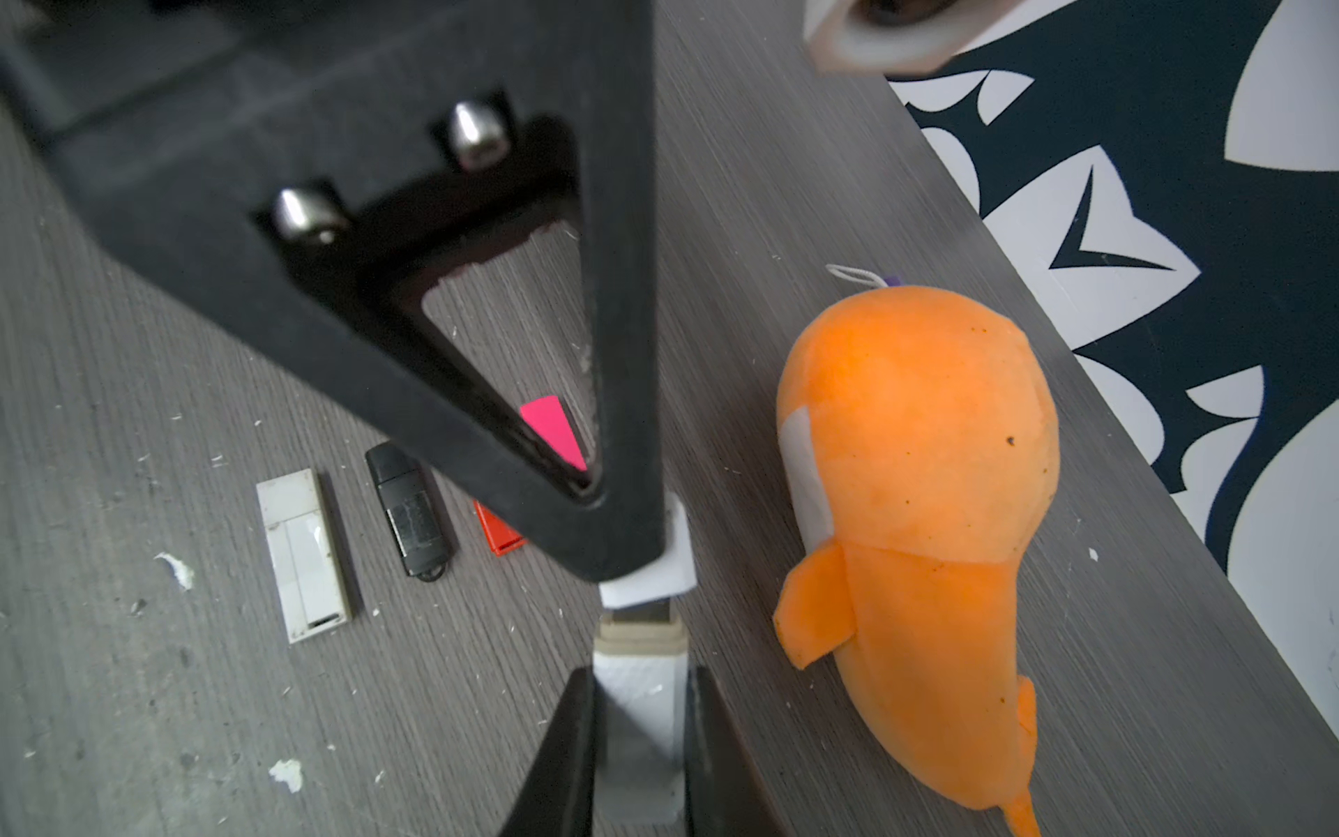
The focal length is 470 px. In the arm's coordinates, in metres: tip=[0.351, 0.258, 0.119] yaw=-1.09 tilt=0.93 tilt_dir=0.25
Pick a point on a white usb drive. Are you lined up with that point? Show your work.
White usb drive: pixel (640, 662)
Spot straight below the gripper: (647, 690)
Gap right in the picture ≈ -0.004 m
Gap up in the picture ≈ 0.005 m
Picture right, in the arm's axes = (cos(yaw), sin(yaw)) = (cos(-1.09), sin(-1.09)) = (0.462, -0.887)
Picture up, in the arm's axes = (-sin(yaw), cos(yaw)) = (0.887, 0.462)
Move = gap right × picture right + gap up × picture up = -0.004 × (0.462, -0.887) + 0.005 × (0.887, 0.462) = (0.003, 0.006) m
New position = tip + move = (0.351, 0.258) + (0.003, 0.006) = (0.354, 0.264) m
Length of the move = √(0.003² + 0.006²) = 0.007 m
Lined up (within 0.02 m)? 0.007 < 0.02, so yes
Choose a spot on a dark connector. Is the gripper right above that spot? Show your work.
Dark connector: pixel (638, 614)
Spot straight below the gripper: (647, 690)
Gap right in the picture ≈ -0.005 m
Gap up in the picture ≈ 0.013 m
Picture right, in the arm's axes = (cos(yaw), sin(yaw)) = (cos(-1.09), sin(-1.09)) = (0.462, -0.887)
Picture up, in the arm's axes = (-sin(yaw), cos(yaw)) = (0.887, 0.462)
Move = gap right × picture right + gap up × picture up = -0.005 × (0.462, -0.887) + 0.013 × (0.887, 0.462) = (0.009, 0.010) m
New position = tip + move = (0.351, 0.258) + (0.009, 0.010) = (0.360, 0.268) m
Length of the move = √(0.009² + 0.010²) = 0.013 m
Lined up (within 0.02 m)? 0.013 < 0.02, so yes
